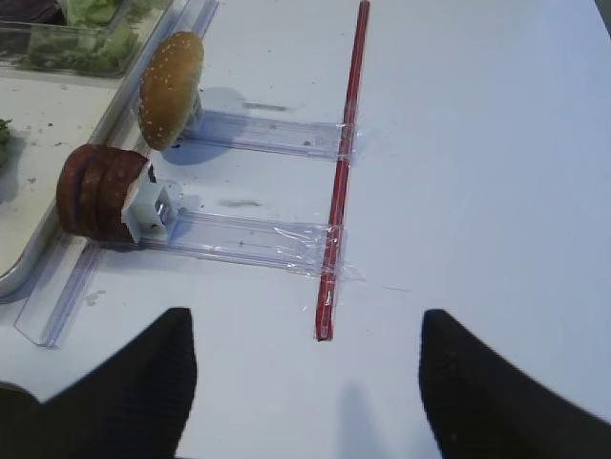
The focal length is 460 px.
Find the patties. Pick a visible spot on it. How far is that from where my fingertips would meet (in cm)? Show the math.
Where the fingertips would meet: pixel (307, 344), depth ~ 11.9 cm
Patties: pixel (95, 190), depth ~ 29.1 cm
Forward = object depth - fingertip depth = 29.1 - 11.9 = 17.2 cm
Right of the fingertips ~ -13.2 cm
Down from the fingertips ~ -4.8 cm
Straight-line distance = sqrt(forward**2 + right**2 + down**2) = sqrt(17.2**2 + (-13.2)**2 + (-4.8)**2) = 22.2 cm
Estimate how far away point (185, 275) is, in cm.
32.0
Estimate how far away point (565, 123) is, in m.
0.419
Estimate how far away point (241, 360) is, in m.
0.287
